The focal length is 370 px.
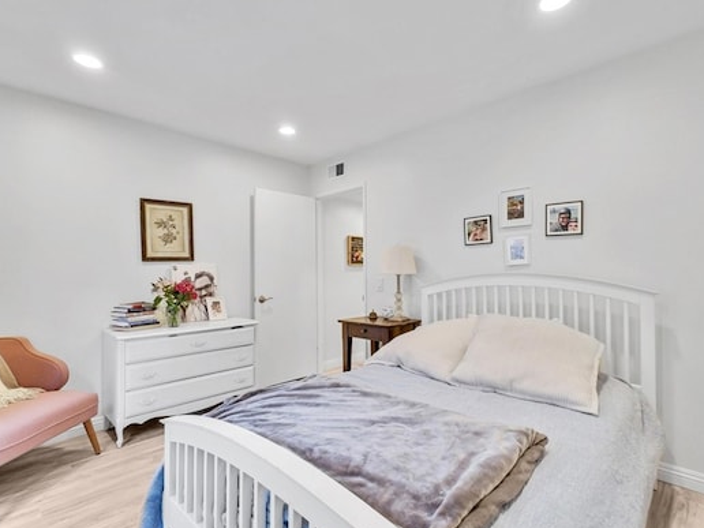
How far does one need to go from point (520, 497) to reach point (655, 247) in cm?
180

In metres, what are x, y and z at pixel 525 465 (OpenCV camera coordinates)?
(0.53, 0.62, 1.13)

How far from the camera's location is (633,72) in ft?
7.18

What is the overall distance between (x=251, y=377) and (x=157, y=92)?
7.66 feet

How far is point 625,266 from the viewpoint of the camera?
2186 mm

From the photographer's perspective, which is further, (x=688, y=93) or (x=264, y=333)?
(x=264, y=333)

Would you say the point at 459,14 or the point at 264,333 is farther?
the point at 264,333

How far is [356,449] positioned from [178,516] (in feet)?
2.50

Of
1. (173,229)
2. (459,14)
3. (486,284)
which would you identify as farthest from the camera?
(173,229)

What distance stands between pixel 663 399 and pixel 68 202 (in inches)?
160

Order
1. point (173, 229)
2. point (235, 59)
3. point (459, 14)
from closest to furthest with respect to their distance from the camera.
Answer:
point (459, 14) → point (235, 59) → point (173, 229)

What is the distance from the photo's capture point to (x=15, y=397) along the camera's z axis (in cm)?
220

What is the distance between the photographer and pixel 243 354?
3216 mm

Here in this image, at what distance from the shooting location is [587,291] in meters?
2.21

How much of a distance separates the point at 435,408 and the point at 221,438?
2.72 feet

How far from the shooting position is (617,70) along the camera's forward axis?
225 cm

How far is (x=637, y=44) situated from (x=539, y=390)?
6.48 ft

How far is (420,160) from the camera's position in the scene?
3.27m

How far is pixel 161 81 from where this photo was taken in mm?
2435

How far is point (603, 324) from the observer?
2.26 meters

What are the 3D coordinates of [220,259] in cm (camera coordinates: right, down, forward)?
(-127, -4, 359)

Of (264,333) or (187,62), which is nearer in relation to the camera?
(187,62)

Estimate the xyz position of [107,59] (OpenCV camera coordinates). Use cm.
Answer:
(-143, -119, 218)
